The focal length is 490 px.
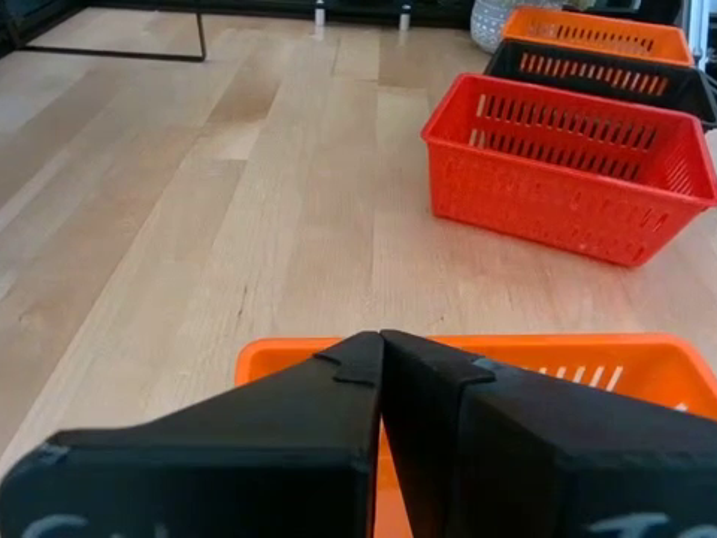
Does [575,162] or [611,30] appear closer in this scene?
[575,162]

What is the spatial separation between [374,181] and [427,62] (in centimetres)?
24.7

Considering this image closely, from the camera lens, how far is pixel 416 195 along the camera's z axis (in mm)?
326

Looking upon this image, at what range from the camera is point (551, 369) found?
16.9 centimetres

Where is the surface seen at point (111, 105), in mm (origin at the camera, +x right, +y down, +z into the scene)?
(-205, -136, 390)

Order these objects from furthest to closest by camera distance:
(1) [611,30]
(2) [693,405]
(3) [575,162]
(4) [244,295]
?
(1) [611,30] > (3) [575,162] > (4) [244,295] > (2) [693,405]

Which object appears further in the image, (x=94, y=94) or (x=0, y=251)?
(x=94, y=94)

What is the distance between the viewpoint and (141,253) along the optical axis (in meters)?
0.26

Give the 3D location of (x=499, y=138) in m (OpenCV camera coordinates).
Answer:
(0.099, -0.092, 0.348)

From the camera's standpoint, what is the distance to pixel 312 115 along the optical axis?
40.3cm

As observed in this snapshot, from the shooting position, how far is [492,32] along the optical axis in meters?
0.52

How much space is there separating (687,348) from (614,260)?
0.13 m

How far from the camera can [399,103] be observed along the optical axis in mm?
432

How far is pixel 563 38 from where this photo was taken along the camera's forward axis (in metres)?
0.47

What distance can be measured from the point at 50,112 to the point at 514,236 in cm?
36.5

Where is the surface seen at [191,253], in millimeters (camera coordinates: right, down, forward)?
(-93, -9, 266)

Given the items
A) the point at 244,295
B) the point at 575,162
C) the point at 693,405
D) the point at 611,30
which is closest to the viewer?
the point at 693,405

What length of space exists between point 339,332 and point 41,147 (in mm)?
269

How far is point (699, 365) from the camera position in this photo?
0.16m

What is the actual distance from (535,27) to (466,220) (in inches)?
11.01

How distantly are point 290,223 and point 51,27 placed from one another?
448 millimetres

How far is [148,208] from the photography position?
292 millimetres

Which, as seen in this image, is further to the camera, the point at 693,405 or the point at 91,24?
the point at 91,24
